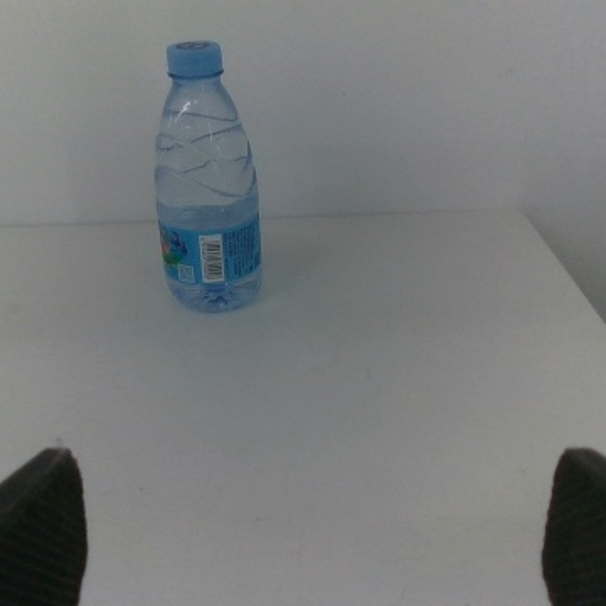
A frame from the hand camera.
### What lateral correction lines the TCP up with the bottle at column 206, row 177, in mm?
50 millimeters left.

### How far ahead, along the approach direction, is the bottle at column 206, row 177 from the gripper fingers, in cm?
36.0 centimeters.

